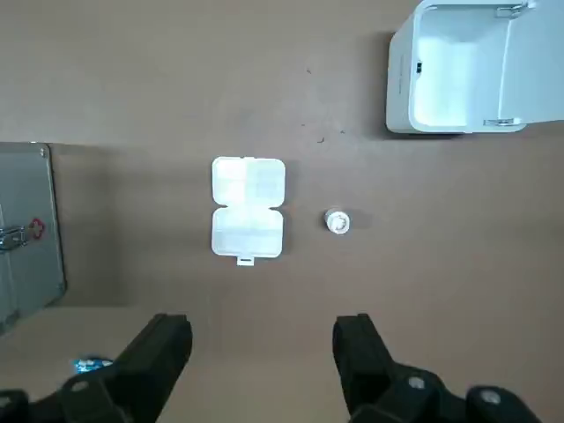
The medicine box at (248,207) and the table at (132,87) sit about 251 mm from each other.
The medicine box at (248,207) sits 532 mm from the camera.
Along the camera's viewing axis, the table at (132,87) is 509 mm out.
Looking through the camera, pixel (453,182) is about 539 mm away.
